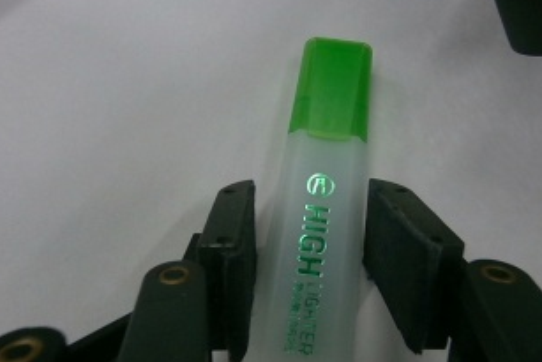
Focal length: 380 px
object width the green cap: 2.3 cm
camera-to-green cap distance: 11.9 cm
